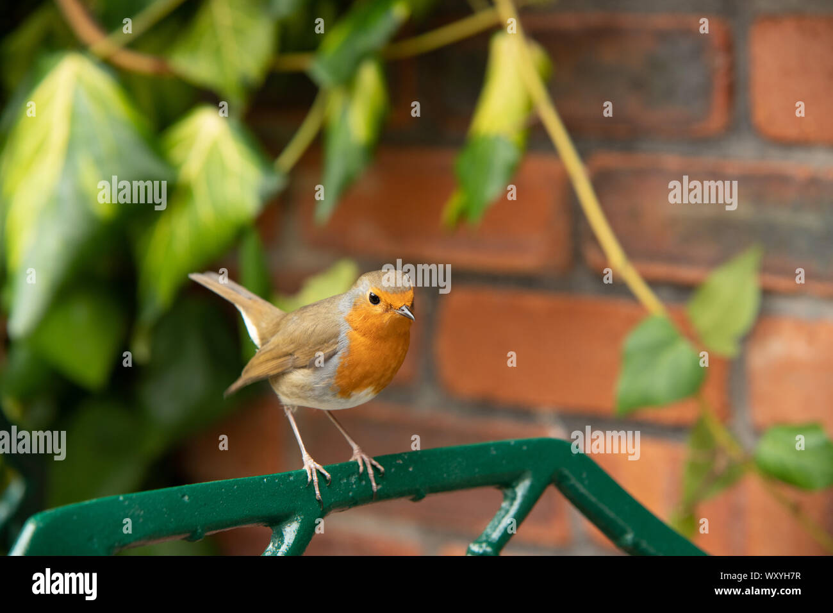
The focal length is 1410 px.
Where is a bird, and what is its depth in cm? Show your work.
Pixel: (327, 351)
Edge pixels: (188, 276), (403, 360)
Apparent size = sqrt((403 - 188)**2 + (360 - 276)**2) = 231 px
Physical size ~ 11.3 cm
Depth = focal length * physical size / apparent size = 1410 * 11.3 / 231 = 69.0 cm
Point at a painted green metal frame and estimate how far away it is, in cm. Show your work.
Pixel: (355, 488)
Edge pixels: (25, 524), (685, 538)
Apparent size = sqrt((685 - 25)**2 + (538 - 524)**2) = 660 px
Physical size ~ 27.7 cm
Depth = focal length * physical size / apparent size = 1410 * 27.7 / 660 = 59.2 cm
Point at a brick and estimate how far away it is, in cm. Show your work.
Pixel: (602, 76)
Edge pixels: (417, 78), (730, 74)
Apparent size = sqrt((730 - 417)**2 + (78 - 74)**2) = 313 px
Physical size ~ 21.2 cm
Depth = focal length * physical size / apparent size = 1410 * 21.2 / 313 = 95.5 cm
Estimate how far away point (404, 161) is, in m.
1.055
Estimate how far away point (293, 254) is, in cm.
112.2
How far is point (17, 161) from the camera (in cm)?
90.1
